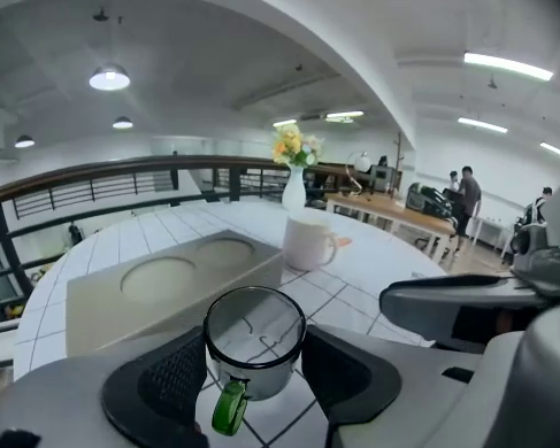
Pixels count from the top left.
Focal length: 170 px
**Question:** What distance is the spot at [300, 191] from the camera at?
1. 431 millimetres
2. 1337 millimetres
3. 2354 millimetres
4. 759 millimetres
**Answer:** 4. 759 millimetres

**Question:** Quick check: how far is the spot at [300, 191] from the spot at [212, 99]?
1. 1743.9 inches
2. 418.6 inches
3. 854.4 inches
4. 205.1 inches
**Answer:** 4. 205.1 inches

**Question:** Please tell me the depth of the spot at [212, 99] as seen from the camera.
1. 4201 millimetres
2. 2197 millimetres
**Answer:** 1. 4201 millimetres

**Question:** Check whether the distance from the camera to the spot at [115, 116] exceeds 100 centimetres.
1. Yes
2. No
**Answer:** 1. Yes

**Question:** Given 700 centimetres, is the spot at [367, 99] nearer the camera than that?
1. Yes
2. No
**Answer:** 1. Yes

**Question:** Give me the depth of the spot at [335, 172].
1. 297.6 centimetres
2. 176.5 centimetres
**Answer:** 2. 176.5 centimetres

